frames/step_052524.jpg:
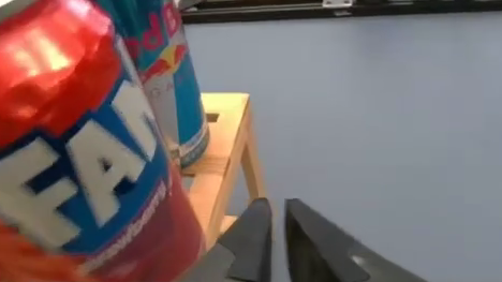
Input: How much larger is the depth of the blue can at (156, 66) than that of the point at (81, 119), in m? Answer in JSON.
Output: {"estimate_m": 0.064}
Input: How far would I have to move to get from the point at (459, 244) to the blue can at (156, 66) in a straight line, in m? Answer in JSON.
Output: {"estimate_m": 0.306}
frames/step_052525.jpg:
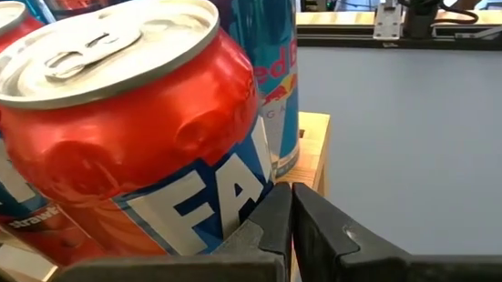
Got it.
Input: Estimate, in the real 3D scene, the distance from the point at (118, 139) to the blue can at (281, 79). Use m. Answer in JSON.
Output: {"estimate_m": 0.088}
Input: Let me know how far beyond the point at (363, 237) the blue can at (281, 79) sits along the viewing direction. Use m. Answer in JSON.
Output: {"estimate_m": 0.072}
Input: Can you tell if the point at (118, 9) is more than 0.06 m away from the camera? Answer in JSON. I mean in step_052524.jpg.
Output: {"estimate": true}
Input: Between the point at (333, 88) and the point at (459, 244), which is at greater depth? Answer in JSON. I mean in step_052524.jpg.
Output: {"estimate": "point at (333, 88)"}
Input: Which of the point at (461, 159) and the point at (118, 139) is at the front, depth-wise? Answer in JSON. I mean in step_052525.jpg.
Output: {"estimate": "point at (118, 139)"}
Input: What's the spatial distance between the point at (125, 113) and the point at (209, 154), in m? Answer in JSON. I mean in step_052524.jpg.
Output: {"estimate_m": 0.108}
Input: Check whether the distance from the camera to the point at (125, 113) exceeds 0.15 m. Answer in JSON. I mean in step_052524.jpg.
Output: {"estimate": false}
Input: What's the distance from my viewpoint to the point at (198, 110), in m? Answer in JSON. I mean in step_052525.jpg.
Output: {"estimate_m": 0.070}
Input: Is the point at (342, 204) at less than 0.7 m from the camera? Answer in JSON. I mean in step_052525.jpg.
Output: {"estimate": true}
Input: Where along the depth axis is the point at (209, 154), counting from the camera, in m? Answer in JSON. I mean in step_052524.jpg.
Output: {"estimate_m": 0.198}
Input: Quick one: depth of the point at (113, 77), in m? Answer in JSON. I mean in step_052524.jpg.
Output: {"estimate_m": 0.087}
